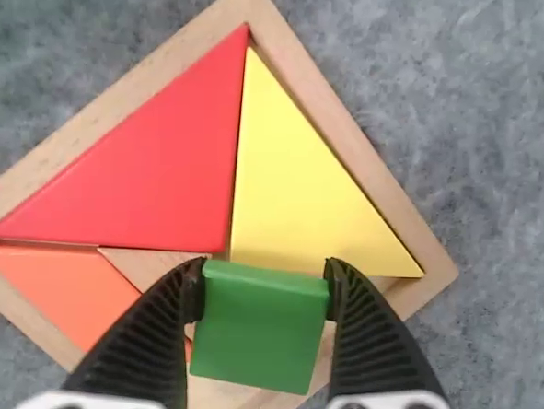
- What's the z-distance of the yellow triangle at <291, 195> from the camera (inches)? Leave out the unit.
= 5.2
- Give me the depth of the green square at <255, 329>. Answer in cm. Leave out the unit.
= 12.0
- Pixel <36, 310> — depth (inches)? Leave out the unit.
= 5.0
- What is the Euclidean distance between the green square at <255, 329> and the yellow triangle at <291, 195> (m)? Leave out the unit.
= 0.042
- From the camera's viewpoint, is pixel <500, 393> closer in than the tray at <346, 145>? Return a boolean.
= False
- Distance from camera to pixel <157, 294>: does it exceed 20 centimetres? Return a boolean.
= False
